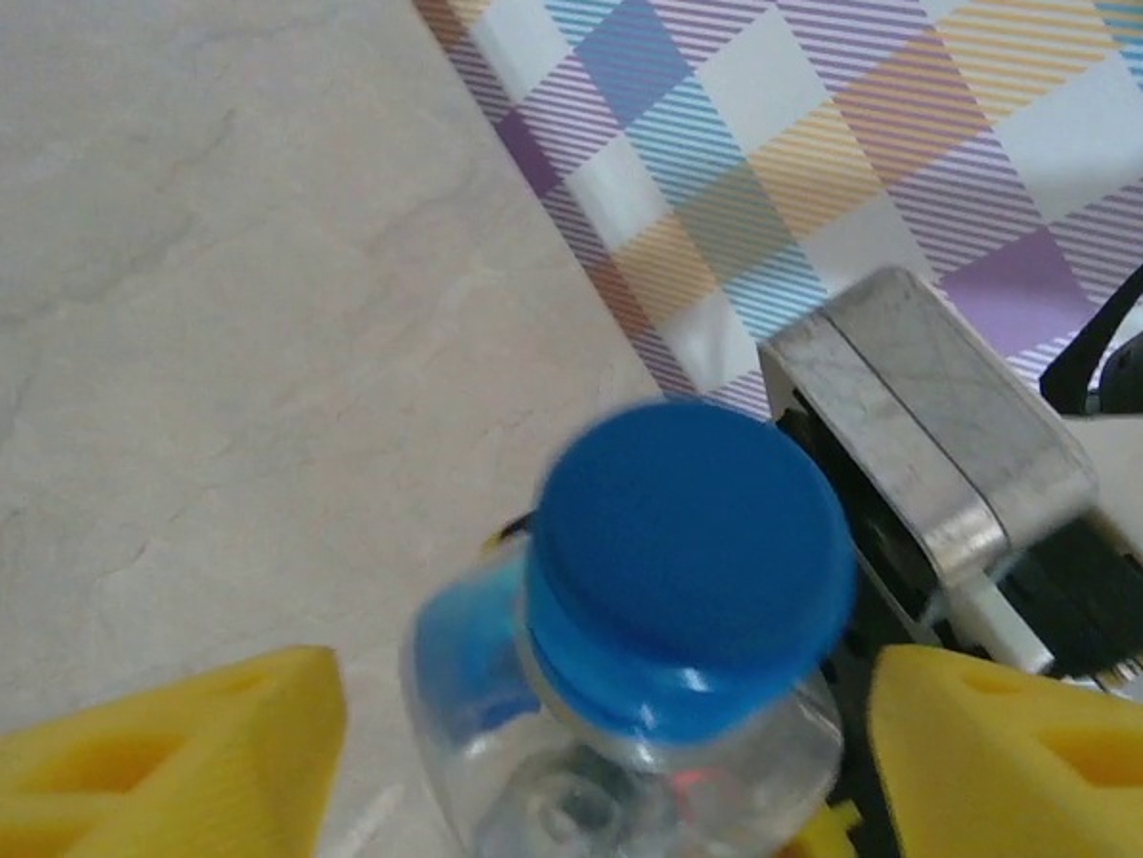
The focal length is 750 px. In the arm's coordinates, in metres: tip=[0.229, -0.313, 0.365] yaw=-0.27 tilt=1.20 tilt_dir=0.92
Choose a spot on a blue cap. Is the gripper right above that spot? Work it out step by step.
Blue cap: at (690, 542)
Going straight down, the gripper lands at: (608, 685)
Error right in the picture ≈ -0.016 m, ignoring height (the point only appears right of the landing spot because of the viewpoint)
Error up in the picture ≈ 0.006 m
Picture right, in the arm's axes = (cos(yaw), sin(yaw)) = (cos(-0.27), sin(-0.27)) = (0.964, -0.267)
Picture up, in the arm's axes = (-sin(yaw), cos(yaw)) = (0.267, 0.964)
Move = error right * picture right + error up * picture up = -0.016 * (0.964, -0.267) + 0.006 * (0.267, 0.964) = (-0.014, 0.010) m
Target = tip + move = (0.229, -0.313) + (-0.014, 0.010) = (0.215, -0.303) m
Distance to move = sqrt((-0.014)^2 + 0.010^2) = 0.017 m
Lined up (within 0.02 m)? 0.017 < 0.02, so yes
